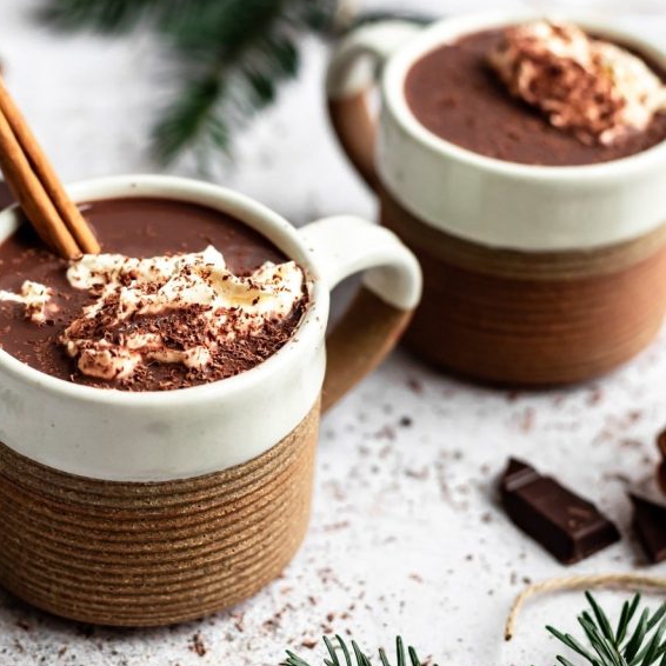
Let me know the depth of the ceramic mug near (x=164, y=451). Answer in centimeters.
Answer: Around 51.4cm.
Please determine whether the point at (x=77, y=25) is closer to the camera than the hot chocolate near (x=144, y=298). (yes/no)
Answer: No.
How far apart, point to point, are the hot chocolate near (x=144, y=298) and the chocolate chunk near (x=554, y=514)? Answer in centimeters.
Answer: Around 12.6cm.
